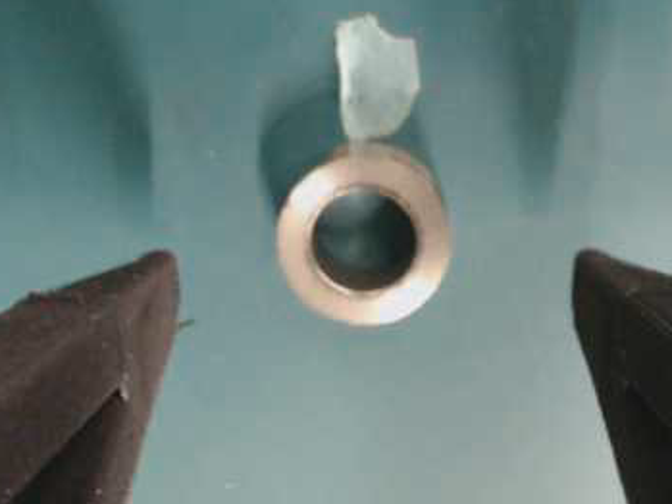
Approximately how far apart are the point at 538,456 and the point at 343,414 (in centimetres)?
3.2

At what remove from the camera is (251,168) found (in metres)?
0.183

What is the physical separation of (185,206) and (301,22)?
33mm

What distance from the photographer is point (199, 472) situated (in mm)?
197

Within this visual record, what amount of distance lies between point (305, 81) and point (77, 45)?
33 millimetres

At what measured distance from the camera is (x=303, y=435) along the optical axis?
19.4 centimetres

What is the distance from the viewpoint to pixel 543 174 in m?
0.181

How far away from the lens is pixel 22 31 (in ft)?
0.587

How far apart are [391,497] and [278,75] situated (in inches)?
2.74

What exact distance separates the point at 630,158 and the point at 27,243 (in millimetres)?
91

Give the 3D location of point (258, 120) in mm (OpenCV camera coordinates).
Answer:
(-11, -19, 181)

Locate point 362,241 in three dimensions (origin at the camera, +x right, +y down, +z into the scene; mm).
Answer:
(4, -2, 183)

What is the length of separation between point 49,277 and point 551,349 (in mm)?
78

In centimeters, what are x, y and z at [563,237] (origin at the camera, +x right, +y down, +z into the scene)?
(3.4, -0.2, 18.3)

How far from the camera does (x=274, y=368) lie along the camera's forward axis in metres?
0.192

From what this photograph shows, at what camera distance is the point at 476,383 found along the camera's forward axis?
0.190 metres

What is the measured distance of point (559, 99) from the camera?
0.178 meters

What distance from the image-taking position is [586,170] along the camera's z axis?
0.592 feet
